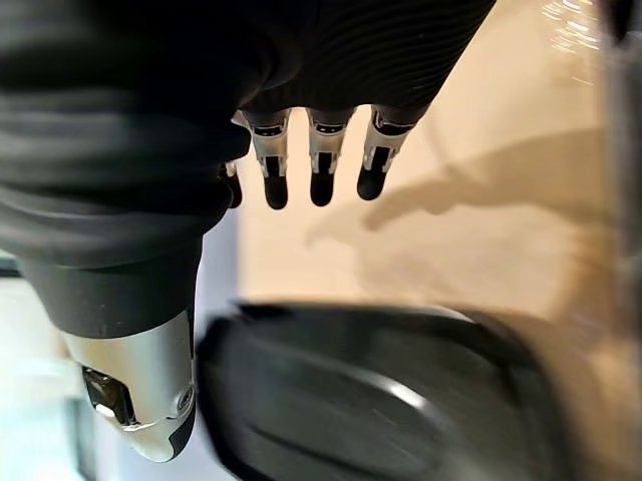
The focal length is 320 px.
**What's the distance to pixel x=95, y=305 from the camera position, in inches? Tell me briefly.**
Along the camera's viewing axis, pixel x=95, y=305 is 2.4 inches out.

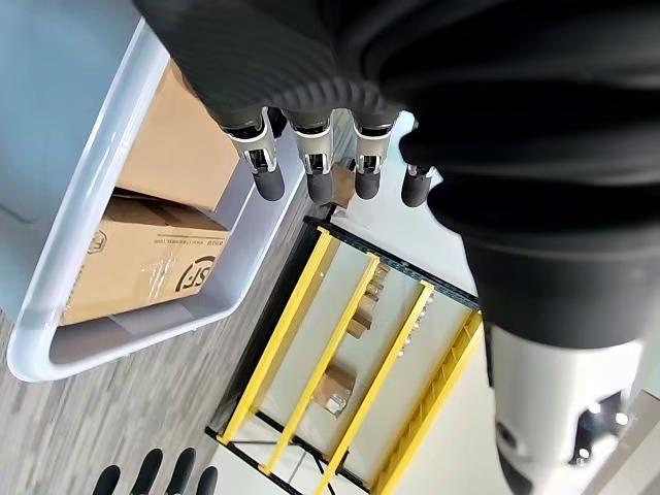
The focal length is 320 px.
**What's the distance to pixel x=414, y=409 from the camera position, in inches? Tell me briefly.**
Along the camera's viewing axis, pixel x=414, y=409 is 65.5 inches out.

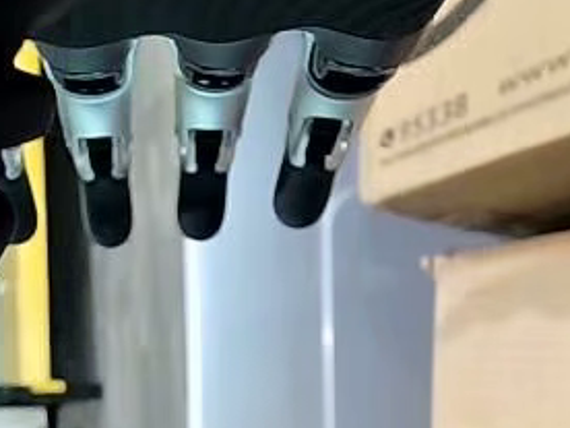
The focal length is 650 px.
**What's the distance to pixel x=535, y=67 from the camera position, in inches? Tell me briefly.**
Along the camera's viewing axis, pixel x=535, y=67 is 9.7 inches out.

